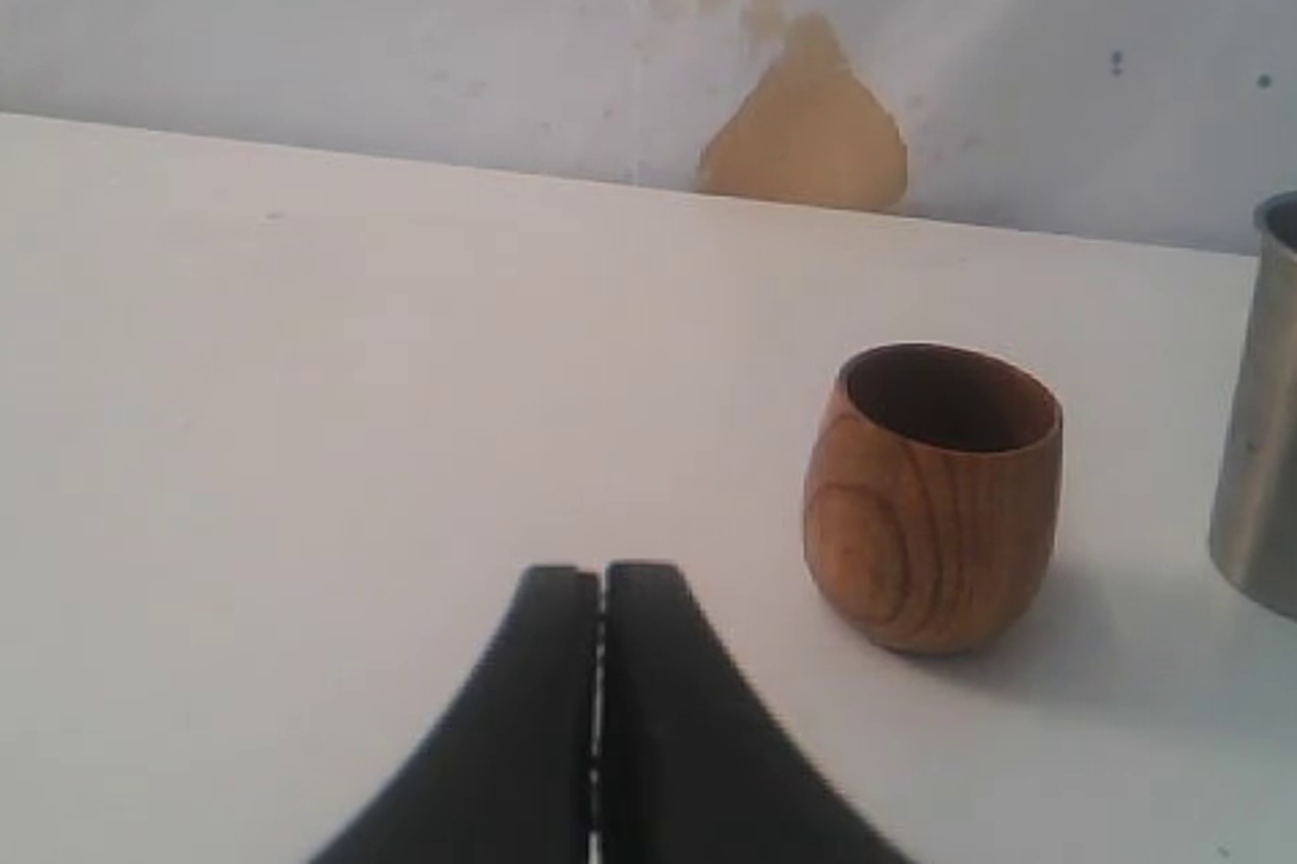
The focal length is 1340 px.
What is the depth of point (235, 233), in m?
0.558
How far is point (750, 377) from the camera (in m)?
0.467
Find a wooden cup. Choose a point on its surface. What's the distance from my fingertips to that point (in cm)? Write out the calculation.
Where the fingertips would meet: pixel (596, 637), depth ~ 12.0 cm
Wooden cup: pixel (930, 502), depth ~ 30.8 cm
Ahead = object depth - fingertip depth = 30.8 - 12.0 = 18.8 cm
Right of the fingertips ~ 7.9 cm
Down from the fingertips ~ 1.9 cm
Distance = sqrt(ahead**2 + right**2 + down**2) = sqrt(18.8**2 + 7.9**2 + 1.9**2) = 20.5 cm
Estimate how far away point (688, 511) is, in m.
0.392
